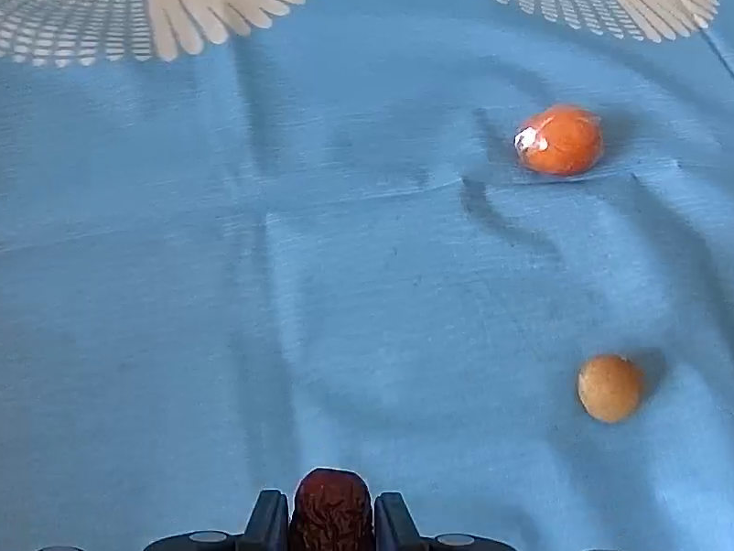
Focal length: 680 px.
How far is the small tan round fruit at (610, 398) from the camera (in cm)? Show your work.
Actual span ≈ 2.7 cm
Opposite edges: (610, 354), (610, 423)
Span in pixels = 423 - 354 = 69 px
Depth = focal length · actual span / span in pixels = 680 · 2.7 / 69 = 26.6 cm
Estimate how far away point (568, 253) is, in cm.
29.5
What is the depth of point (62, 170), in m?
0.298
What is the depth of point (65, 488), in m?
0.236
